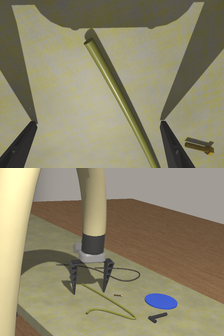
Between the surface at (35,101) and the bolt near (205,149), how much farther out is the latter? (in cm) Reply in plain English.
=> 2.5 cm behind.
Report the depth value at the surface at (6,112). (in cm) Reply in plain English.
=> 12.2 cm, roughly.
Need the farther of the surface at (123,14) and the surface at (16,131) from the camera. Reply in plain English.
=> The surface at (16,131) is the more distant one.
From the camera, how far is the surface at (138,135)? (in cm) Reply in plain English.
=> It's roughly 12.9 cm from the lens.
